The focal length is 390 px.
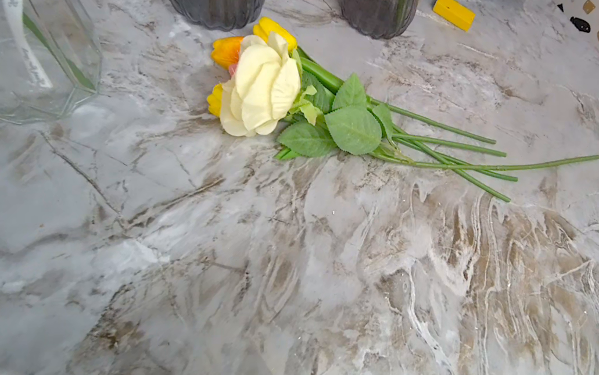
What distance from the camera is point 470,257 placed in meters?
0.36

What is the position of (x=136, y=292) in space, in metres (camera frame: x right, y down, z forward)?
(-0.109, 0.070, 0.308)

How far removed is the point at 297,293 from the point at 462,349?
150 mm

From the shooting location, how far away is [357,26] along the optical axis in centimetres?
47.8

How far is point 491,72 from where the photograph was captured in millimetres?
504

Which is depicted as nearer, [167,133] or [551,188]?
[167,133]

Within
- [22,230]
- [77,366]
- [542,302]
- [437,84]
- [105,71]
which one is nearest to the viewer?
[77,366]

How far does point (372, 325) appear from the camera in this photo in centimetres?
31.5

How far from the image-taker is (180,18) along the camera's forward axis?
0.44 m

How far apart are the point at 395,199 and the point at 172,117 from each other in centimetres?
21.3

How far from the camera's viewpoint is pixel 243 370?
0.952 ft

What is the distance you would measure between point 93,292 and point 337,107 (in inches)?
8.93

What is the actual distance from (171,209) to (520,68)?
492mm

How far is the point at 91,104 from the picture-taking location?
37.8 centimetres

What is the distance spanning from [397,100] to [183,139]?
0.750 ft

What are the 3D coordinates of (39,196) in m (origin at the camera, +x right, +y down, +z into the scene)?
(-0.179, 0.007, 0.333)

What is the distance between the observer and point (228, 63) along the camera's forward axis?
40.1cm

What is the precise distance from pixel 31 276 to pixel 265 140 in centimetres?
19.0

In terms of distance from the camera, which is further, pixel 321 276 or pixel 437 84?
pixel 437 84

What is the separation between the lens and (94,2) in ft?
1.42

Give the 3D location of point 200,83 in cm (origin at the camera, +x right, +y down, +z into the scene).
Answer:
(-8.7, -9.2, 40.6)

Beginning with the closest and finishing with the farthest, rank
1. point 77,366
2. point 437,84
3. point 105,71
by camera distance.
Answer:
point 77,366 → point 105,71 → point 437,84

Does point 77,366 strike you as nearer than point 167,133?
Yes
